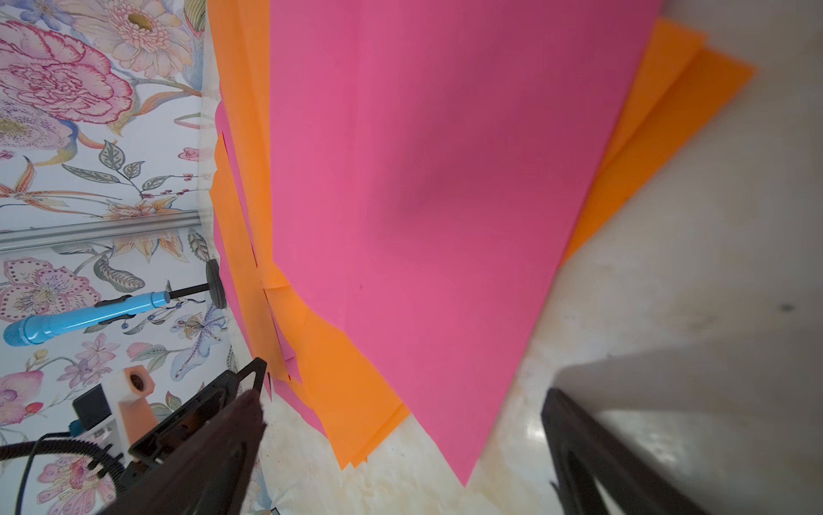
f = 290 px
- In this wrist-cam shot, is the creased pink sheet at column 447, row 110 right of the fingers?
[1] No
[2] Yes
- [2] Yes
- Quick one: in the hand's frame, is the orange sheet at column 716, row 76 up or down from the tool line, and how far?
[1] up: 9 cm
[2] down: 9 cm
- [1] up: 9 cm
- How far do I need to slide sideways to line up with the orange sheet at column 716, row 76?
[1] left: 6 cm
[2] right: 6 cm
- [2] right: 6 cm
